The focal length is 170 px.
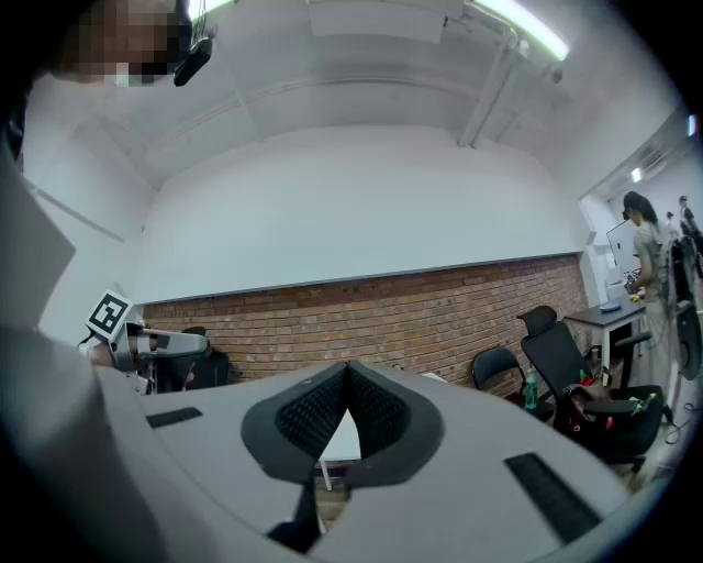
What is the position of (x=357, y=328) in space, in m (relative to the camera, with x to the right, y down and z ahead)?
(0.045, 0.332, 1.085)

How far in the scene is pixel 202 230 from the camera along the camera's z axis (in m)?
1.22

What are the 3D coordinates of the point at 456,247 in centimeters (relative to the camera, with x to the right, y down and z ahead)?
(74.9, -21.8, 105.7)

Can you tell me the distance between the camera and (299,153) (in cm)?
138.5

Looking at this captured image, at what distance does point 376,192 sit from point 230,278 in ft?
4.22

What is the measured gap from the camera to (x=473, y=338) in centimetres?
101.7

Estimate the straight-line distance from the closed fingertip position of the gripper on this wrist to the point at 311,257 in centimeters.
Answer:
102.2

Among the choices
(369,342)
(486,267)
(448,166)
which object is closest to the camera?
(369,342)

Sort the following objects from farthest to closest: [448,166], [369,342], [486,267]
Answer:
1. [448,166]
2. [486,267]
3. [369,342]

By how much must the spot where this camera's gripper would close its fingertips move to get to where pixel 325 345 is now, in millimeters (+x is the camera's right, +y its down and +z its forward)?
(-161, 397, 955)

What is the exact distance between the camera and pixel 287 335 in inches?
42.87

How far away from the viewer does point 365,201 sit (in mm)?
1182

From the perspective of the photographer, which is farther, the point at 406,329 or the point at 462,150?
the point at 462,150

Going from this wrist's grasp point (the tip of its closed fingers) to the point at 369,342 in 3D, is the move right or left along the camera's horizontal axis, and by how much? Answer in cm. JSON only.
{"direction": "right", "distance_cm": 13.1}

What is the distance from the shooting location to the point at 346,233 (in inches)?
43.83

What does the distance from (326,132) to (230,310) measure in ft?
6.60

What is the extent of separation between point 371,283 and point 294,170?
3.977 feet

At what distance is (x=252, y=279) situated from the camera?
3.490ft

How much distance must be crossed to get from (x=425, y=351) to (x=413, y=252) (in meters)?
0.67

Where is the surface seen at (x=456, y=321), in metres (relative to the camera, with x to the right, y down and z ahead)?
(0.757, 0.309, 1.059)

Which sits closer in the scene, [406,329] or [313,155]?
[406,329]

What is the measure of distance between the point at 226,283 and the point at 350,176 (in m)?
1.29

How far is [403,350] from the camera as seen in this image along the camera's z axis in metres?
1.03

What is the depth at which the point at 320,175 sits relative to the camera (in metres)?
1.28

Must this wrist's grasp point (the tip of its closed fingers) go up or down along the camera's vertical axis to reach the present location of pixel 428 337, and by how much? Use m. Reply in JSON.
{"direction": "down", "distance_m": 0.346}

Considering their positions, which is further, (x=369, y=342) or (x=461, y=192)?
(x=461, y=192)

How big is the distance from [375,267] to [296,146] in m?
1.54
